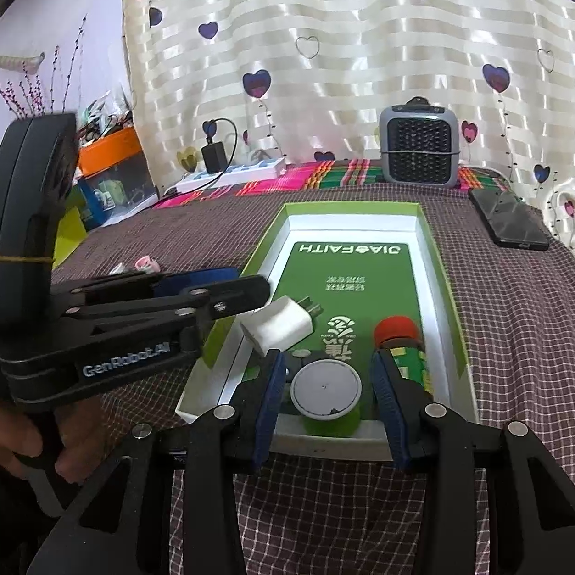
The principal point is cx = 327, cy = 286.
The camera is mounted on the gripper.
Input: Using the camera axes x right, y up, z forward, what are the x, y, z coordinates of the white lid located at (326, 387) in metres?
Output: (0.000, -0.048, 0.127)
Input: x, y, z in metres of the white charger relative to the camera (x right, y up, z forward)?
Output: (-0.028, -0.024, 0.182)
